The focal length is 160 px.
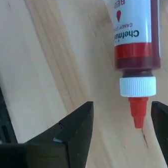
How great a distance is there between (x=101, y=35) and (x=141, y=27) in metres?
0.05

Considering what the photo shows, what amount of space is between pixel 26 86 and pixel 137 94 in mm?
122

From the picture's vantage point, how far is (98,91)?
0.503ft

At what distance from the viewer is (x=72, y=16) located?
0.16m

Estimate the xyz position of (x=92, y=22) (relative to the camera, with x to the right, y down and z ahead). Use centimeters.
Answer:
(0.8, -5.7, 15.2)

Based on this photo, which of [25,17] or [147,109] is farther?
[25,17]

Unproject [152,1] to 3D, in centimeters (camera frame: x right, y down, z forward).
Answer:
(4.6, -5.5, 10.3)

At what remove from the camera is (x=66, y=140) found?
6.1cm

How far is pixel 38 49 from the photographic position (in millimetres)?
177

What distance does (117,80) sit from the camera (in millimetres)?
146

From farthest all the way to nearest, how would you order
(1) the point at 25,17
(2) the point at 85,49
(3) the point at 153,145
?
(1) the point at 25,17, (2) the point at 85,49, (3) the point at 153,145

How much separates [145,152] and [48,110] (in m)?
0.10

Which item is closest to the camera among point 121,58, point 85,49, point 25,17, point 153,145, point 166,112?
point 166,112

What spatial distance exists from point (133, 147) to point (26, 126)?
115mm

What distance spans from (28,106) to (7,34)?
0.08 meters

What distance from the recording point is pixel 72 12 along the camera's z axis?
160mm

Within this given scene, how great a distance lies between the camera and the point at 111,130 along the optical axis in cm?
15.0

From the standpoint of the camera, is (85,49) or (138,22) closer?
(138,22)

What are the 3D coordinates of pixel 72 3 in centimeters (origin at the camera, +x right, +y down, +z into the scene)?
(-1.0, -7.8, 16.0)

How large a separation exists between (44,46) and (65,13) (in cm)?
3.9

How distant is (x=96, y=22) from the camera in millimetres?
151

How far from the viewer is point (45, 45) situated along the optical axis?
17.3 cm

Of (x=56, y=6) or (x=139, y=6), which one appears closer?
(x=139, y=6)
